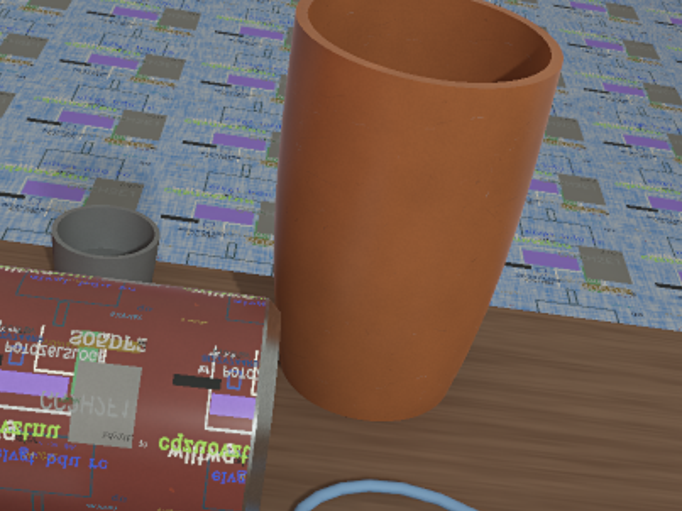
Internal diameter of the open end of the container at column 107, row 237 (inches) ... 1.4 inches
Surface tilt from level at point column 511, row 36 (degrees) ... 90°
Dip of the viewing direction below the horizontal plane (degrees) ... 31°
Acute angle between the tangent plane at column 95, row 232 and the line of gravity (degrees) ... 5°
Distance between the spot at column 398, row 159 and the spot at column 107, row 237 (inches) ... 6.6 inches
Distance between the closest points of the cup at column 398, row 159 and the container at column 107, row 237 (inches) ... 2.0 inches
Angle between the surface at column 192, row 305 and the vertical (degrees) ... 85°
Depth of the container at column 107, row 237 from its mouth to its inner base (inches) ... 0.7 inches
